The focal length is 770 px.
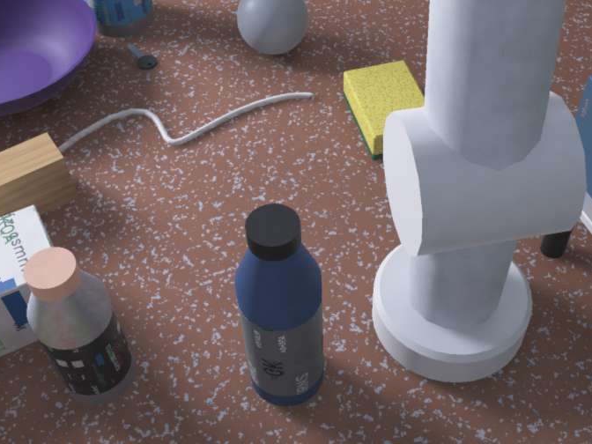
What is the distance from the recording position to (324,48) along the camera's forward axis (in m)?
0.771

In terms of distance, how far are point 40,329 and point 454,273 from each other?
0.826ft

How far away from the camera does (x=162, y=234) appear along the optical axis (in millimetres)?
624

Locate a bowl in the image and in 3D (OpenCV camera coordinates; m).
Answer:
(2, 53), at (-0.294, -0.169, 0.776)

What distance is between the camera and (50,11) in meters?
0.778

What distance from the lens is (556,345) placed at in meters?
0.544

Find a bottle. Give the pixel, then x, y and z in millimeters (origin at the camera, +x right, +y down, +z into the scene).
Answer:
[77, 328], at (-130, 63, 462)

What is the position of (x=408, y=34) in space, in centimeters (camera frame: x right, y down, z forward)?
(11.5, -19.1, 77.9)

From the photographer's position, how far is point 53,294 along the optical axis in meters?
0.444

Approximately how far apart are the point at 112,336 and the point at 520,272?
0.284 meters

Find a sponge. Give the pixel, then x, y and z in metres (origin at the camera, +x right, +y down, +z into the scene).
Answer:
(380, 99), at (0.074, -0.108, 0.675)

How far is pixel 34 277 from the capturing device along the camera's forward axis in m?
0.444

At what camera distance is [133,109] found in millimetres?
714

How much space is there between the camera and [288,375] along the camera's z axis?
1.607 feet

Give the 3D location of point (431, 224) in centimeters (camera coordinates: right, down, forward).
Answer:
(7.2, 0.1, 40.7)
